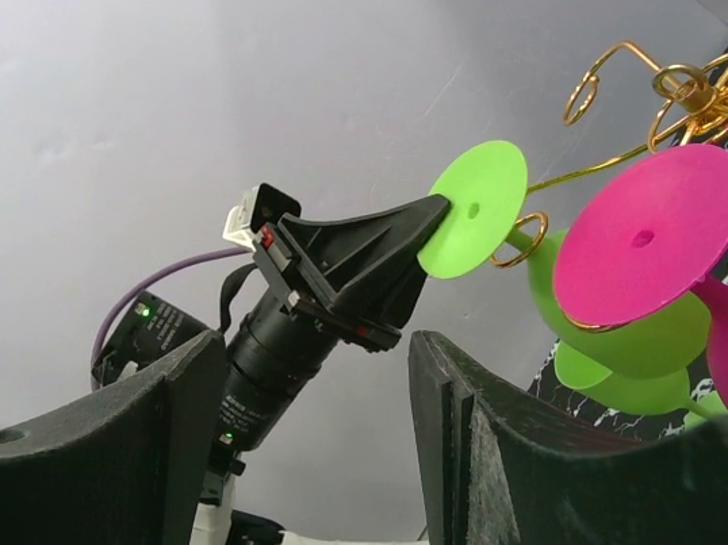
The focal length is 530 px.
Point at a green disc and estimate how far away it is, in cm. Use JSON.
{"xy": [483, 184], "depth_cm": 26.4}
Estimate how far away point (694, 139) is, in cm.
60.1
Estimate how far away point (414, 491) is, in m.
0.801
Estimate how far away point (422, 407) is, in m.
0.126
